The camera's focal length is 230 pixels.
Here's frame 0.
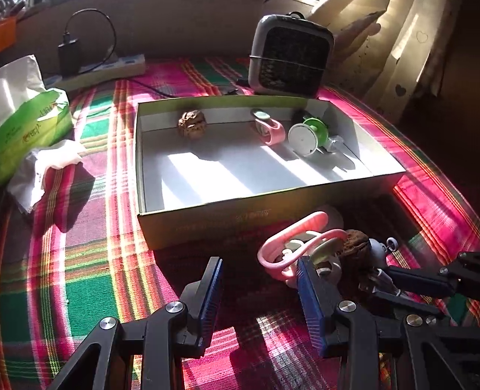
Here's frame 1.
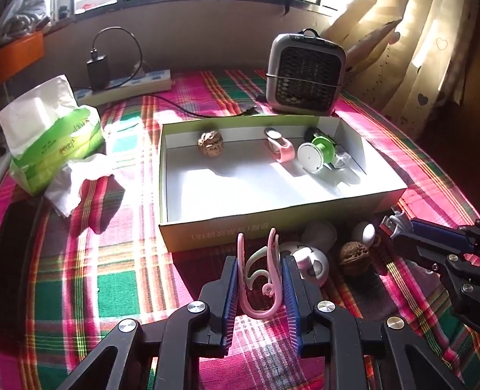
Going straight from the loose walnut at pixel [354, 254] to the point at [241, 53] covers 23.0 inches.
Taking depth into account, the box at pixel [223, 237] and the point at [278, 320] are 2.9 inches apart.
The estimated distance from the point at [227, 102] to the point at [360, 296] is 13.6 inches.
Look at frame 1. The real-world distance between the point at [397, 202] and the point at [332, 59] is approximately 8.7 inches.
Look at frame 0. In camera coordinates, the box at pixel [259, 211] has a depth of 5.7 inches.
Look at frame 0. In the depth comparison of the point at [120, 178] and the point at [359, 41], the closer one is the point at [120, 178].
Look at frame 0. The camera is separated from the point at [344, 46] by 19.0 inches.
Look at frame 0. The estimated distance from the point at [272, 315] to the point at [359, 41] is 27.3 inches.
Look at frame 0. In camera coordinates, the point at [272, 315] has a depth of 4.7 inches.
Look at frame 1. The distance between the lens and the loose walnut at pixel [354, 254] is 6.1 inches.
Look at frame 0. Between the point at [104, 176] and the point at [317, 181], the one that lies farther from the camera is the point at [317, 181].
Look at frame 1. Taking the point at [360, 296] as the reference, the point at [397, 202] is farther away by 3.0 inches.
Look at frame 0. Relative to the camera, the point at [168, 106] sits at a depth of 8.4 inches.
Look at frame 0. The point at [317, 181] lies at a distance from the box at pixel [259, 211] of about 3.5 inches.
